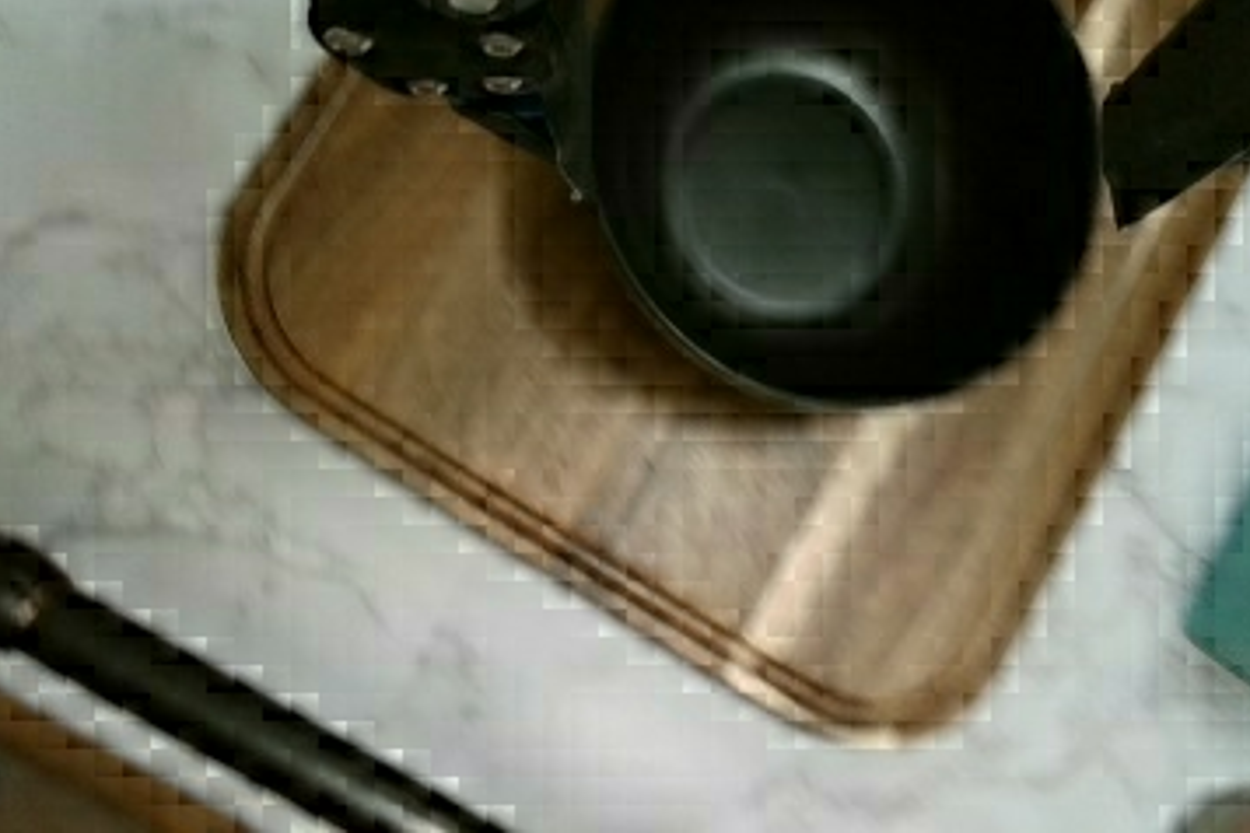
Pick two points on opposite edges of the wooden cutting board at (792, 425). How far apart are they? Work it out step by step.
Real size ≈ 30.9 cm
Edge pixels: (249, 362), (1101, 461)
Size in the image = √((1101 − 249)² + (461 − 362)²) = 858 px
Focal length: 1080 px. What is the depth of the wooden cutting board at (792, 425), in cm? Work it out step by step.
Depth = focal length × real size ÷ size in the image = 1080 × 30.9 ÷ 858 = 38.9 cm
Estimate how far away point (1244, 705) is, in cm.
43.2
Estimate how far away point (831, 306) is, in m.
0.39
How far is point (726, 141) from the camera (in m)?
0.39
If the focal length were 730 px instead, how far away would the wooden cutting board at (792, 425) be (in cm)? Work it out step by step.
Depth = focal length × real size ÷ size in the image = 730 × 30.9 ÷ 858 = 26.3 cm
